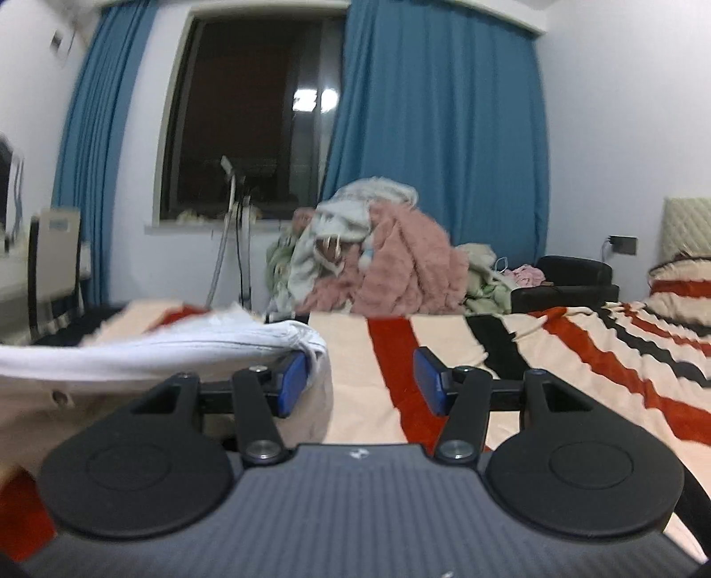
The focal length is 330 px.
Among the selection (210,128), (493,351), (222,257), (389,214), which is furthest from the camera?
(210,128)

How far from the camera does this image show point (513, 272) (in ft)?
4.94

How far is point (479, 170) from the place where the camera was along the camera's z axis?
1726 millimetres

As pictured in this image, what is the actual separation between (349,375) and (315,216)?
973 mm

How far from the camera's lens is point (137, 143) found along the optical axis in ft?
4.72

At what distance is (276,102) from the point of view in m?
1.67

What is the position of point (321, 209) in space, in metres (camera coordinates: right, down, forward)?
(-0.165, -0.273, 1.321)

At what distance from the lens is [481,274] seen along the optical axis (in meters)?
1.34

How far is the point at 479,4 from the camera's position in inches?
57.49

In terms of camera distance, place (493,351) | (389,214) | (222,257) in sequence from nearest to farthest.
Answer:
(493,351), (389,214), (222,257)

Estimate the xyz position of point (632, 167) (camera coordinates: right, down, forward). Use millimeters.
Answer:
(1314, -524, 1123)

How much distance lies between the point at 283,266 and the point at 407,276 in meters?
0.57

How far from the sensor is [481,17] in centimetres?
157.8

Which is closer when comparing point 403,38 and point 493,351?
point 493,351

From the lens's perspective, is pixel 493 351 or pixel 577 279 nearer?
pixel 493 351

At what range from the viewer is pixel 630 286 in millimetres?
1178

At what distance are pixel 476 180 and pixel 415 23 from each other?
105.5cm

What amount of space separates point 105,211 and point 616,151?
2.73 m

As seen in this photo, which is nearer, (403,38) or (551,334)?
(551,334)

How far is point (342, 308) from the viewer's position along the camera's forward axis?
1.22 metres

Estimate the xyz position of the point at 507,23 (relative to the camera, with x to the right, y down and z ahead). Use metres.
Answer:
(1.012, -1.749, 1.604)

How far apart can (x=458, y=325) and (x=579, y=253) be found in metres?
1.40

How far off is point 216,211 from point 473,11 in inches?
82.32
